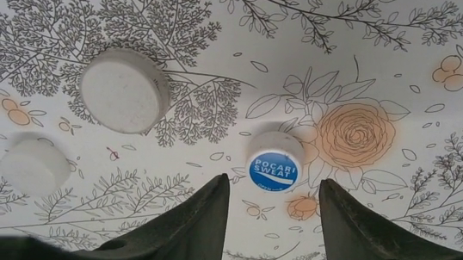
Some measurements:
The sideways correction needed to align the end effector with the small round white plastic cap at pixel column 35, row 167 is 14cm to the left.
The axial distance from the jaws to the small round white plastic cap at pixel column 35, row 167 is 3cm.
